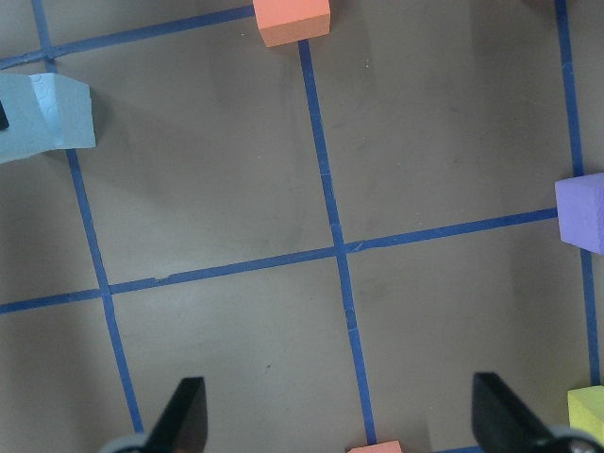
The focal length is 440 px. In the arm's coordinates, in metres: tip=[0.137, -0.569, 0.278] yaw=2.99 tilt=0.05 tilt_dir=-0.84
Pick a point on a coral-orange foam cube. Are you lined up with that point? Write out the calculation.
Coral-orange foam cube: at (286, 21)
Where the gripper would land: (327, 261)
Offset right in the picture ≈ -0.029 m
Offset up in the picture ≈ 0.207 m
Picture right, in the arm's axes = (cos(yaw), sin(yaw)) = (cos(2.99), sin(2.99)) = (-0.989, 0.151)
Picture up, in the arm's axes = (-sin(yaw), cos(yaw)) = (-0.151, -0.989)
Move = offset right * picture right + offset up * picture up = -0.029 * (-0.989, 0.151) + 0.207 * (-0.151, -0.989) = (-0.003, -0.209) m
New position = tip + move = (0.137, -0.569) + (-0.003, -0.209) = (0.134, -0.778) m
Distance to move = sqrt((-0.003)^2 + (-0.209)^2) = 0.209 m
Lined up (within 0.02 m)? 0.209 >= 0.02, so no
